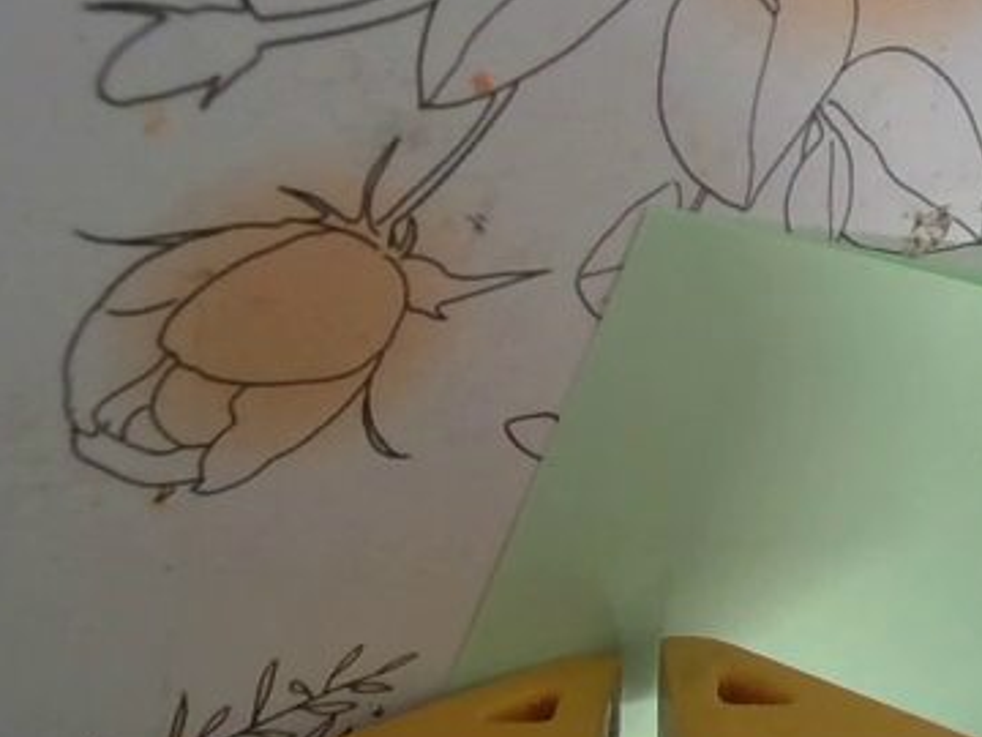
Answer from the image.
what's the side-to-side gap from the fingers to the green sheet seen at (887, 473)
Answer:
About 2.4 cm right.
